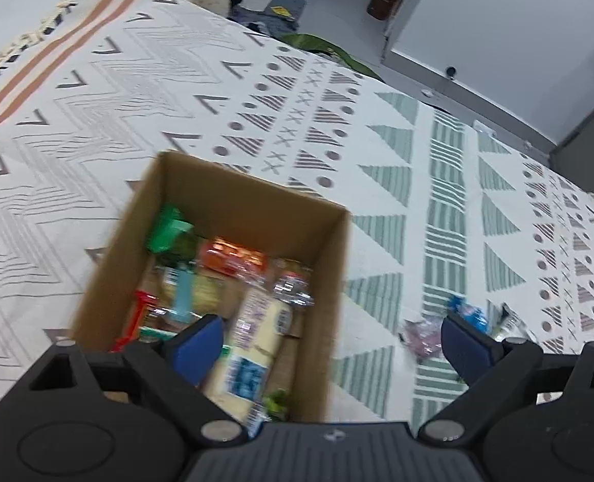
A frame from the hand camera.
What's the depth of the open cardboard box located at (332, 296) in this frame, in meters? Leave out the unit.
0.252
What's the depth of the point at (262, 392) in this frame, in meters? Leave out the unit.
0.276
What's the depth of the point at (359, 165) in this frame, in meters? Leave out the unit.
0.453
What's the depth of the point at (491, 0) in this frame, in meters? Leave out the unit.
1.057
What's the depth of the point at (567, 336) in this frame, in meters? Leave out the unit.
0.403
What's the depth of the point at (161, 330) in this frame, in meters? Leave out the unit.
0.271
